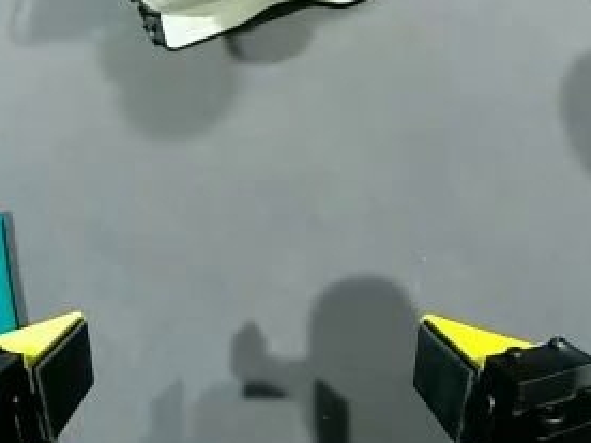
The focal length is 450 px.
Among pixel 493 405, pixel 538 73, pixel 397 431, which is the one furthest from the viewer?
pixel 538 73

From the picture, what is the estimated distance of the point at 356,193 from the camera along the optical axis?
321 mm

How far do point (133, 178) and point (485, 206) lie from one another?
264 millimetres

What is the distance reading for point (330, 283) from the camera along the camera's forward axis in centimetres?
30.7

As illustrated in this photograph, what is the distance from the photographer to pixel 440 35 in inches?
13.82

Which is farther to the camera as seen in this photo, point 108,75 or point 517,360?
point 108,75

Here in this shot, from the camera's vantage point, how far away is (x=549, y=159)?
32.1 centimetres

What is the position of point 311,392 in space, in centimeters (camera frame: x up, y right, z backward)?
(-11.5, 1.1, -29.0)

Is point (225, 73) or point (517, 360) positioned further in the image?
point (225, 73)

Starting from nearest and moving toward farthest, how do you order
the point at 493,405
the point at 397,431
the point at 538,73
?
1. the point at 493,405
2. the point at 397,431
3. the point at 538,73

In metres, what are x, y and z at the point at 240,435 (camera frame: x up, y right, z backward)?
(-0.147, -0.035, -0.284)

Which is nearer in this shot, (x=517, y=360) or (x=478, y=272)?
(x=517, y=360)

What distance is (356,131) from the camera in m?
0.332

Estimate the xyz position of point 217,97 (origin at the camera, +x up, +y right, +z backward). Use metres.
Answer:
(0.097, -0.062, -0.344)

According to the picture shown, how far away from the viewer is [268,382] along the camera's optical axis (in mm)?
292

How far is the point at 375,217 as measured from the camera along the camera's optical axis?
0.317 metres

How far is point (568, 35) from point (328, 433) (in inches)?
15.68

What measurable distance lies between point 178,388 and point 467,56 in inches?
13.50

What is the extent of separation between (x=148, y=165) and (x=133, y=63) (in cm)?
10.0

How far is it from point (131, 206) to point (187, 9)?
0.163m

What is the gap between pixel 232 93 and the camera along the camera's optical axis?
13.54 inches

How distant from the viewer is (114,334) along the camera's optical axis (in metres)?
0.302

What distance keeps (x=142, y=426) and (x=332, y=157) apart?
0.240 metres
